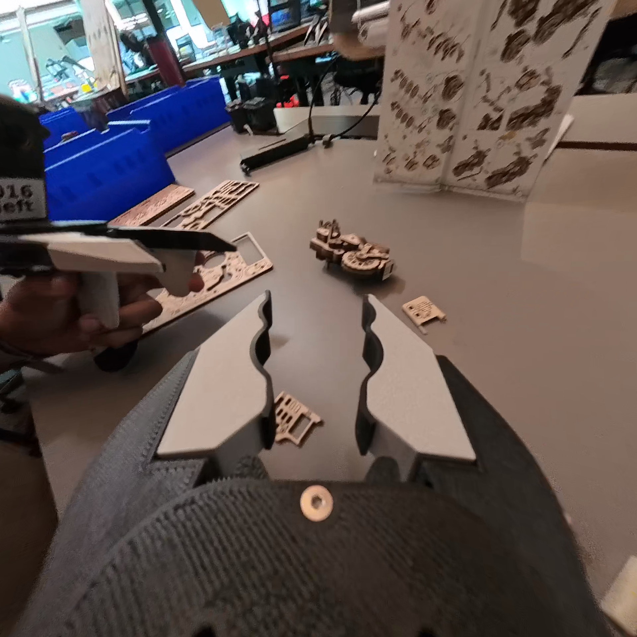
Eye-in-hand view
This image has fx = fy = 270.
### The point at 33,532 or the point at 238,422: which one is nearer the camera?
the point at 238,422

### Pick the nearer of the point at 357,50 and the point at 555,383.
the point at 555,383

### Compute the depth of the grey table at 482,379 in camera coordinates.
around 17.5 cm

